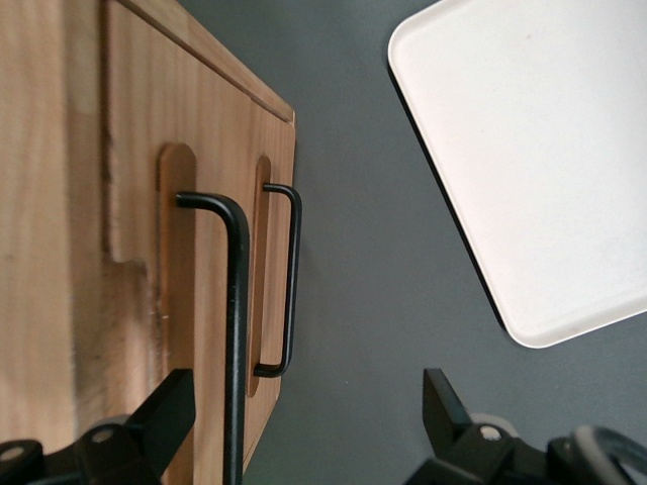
Input: What's the extra depth of the spot at [602, 219] beyond the spot at [223, 63]?
A) 4.3 in
B) 7.2 in
Output: B
Input: What's the extra depth of the spot at [622, 28] beyond the spot at [171, 71]?
A) 17.5 in
B) 36.7 in
C) 8.3 in
D) 77.2 in
Output: C
Input: Tell me the distance from the viewpoint to the spot at [341, 256].
A) 53.0 in
B) 30.8 in
C) 91.3 in
D) 17.8 in
Output: D
